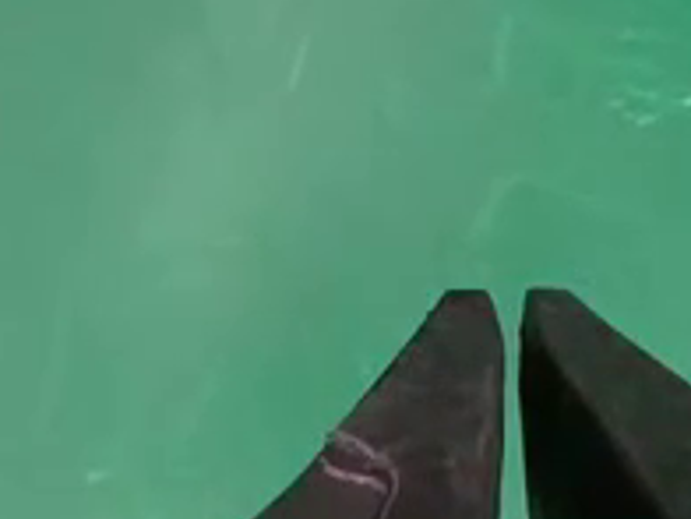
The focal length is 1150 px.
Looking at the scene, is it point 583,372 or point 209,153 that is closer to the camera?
point 583,372

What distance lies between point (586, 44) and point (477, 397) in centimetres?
16.6

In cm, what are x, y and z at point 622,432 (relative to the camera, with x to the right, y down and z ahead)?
(1.8, 1.1, 7.5)

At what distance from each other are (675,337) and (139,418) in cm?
10.6

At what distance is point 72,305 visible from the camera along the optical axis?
0.725 feet

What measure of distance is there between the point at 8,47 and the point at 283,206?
0.202ft

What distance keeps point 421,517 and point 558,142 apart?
17.5 centimetres

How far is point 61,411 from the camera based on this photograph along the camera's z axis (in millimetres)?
219

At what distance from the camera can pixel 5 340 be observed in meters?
0.220

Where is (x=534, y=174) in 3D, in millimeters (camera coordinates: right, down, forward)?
(39, -17, 231)

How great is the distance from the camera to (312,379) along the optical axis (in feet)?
0.733

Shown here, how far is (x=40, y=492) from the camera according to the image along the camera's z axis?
0.218 metres

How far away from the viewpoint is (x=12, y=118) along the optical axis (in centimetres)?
22.3

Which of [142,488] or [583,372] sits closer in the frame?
[583,372]

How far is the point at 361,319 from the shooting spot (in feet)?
0.739

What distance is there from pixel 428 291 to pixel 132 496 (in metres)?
0.067

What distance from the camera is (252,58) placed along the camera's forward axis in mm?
228

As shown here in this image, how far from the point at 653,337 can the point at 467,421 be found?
161 millimetres

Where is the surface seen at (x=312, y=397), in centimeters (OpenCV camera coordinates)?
(-0.6, 2.6, 22.3)

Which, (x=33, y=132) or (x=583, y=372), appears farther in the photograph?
(x=33, y=132)

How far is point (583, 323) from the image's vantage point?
97 millimetres
